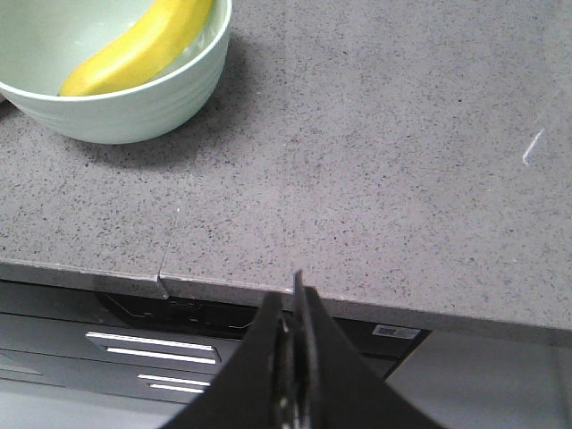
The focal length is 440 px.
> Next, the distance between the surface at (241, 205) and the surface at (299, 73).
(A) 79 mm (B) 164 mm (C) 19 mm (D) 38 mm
B
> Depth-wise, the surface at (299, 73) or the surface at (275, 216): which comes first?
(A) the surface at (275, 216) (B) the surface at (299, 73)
A
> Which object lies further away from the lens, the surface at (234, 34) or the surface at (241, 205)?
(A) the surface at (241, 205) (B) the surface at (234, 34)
B
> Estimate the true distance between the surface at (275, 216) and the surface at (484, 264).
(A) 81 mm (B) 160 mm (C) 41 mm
B
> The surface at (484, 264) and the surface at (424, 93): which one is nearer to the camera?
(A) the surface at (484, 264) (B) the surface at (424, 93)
A
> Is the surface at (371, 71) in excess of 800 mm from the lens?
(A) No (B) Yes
A
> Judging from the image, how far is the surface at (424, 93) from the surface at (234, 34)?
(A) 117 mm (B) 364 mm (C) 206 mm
C
